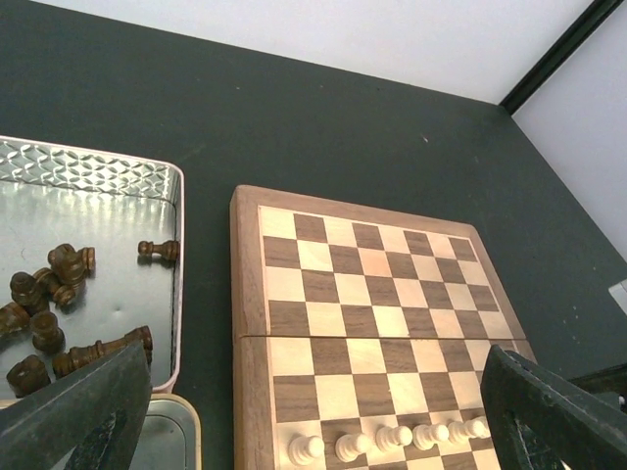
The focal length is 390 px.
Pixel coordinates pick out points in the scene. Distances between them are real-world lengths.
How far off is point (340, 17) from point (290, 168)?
30.7 cm

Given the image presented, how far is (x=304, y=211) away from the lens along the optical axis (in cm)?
36.1

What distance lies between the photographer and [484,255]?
434 millimetres

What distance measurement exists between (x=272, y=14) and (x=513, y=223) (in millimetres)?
456

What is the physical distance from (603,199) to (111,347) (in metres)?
0.812

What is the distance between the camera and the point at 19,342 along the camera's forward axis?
232 millimetres

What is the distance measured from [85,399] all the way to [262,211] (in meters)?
0.274

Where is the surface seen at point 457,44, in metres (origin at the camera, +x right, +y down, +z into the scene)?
(0.255, -0.347, 0.685)

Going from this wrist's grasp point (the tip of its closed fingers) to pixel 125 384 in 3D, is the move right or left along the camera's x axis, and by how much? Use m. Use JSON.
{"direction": "left", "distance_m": 0.043}

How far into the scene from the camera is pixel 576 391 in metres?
0.069

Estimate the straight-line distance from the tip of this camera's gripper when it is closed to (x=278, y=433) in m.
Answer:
0.171

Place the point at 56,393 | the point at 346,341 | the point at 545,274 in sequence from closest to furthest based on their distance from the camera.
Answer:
1. the point at 56,393
2. the point at 346,341
3. the point at 545,274

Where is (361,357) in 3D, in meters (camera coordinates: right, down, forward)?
(0.036, 0.092, 0.294)

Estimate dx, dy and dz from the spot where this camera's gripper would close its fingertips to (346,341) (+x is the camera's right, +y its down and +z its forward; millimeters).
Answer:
(24, 47, 202)

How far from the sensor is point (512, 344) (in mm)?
370

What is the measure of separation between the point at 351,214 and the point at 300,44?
1.166ft

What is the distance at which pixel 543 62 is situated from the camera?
76.5 cm

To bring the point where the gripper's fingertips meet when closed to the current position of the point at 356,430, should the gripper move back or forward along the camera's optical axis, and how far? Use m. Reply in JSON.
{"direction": "forward", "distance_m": 0.166}

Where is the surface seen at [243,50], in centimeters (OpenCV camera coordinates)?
(-9.8, -25.8, 52.6)

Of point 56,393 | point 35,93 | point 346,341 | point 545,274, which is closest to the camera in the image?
point 56,393

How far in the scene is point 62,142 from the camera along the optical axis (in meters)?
0.328

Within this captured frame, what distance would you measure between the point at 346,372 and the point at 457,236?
227 millimetres

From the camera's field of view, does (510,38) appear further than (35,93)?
Yes

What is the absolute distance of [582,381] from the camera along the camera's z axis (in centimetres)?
28.5

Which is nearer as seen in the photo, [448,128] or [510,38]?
[448,128]

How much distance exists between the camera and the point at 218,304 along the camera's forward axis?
30.1cm

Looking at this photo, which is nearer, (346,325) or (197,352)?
(197,352)
